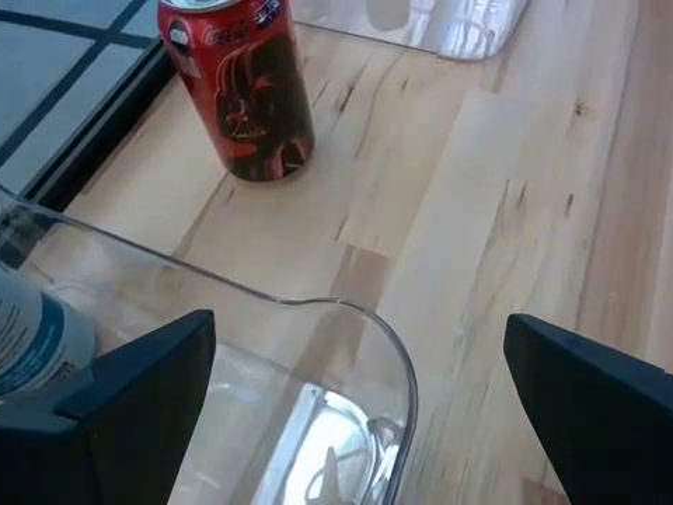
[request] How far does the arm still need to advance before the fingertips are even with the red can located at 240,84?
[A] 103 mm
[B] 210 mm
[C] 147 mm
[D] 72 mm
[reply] [C] 147 mm
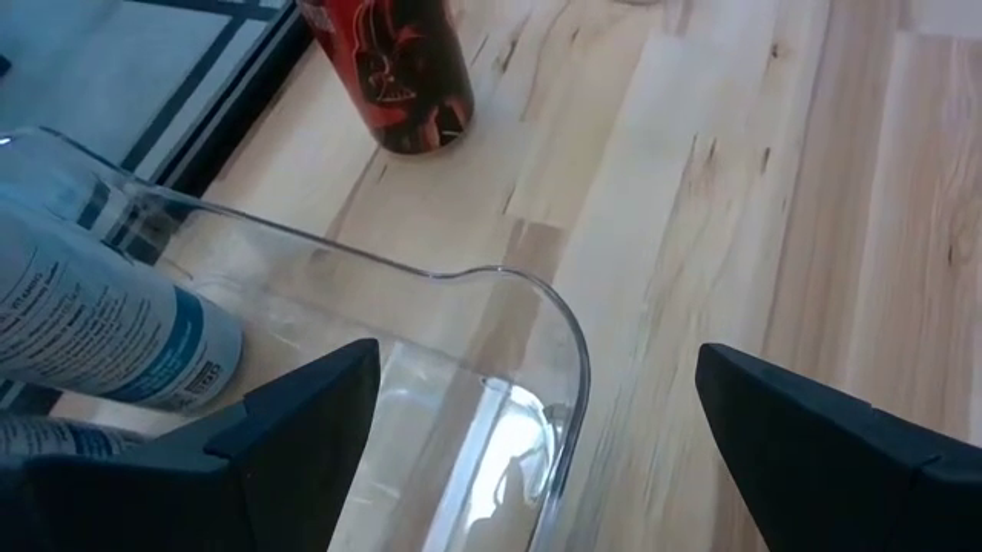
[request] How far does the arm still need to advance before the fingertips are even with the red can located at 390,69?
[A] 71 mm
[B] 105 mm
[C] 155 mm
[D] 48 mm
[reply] [C] 155 mm
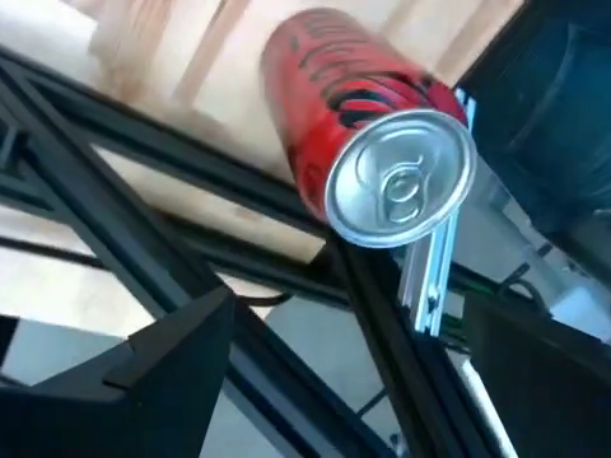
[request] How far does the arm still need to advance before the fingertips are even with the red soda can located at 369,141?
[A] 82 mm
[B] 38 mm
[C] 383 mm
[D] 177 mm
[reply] [B] 38 mm
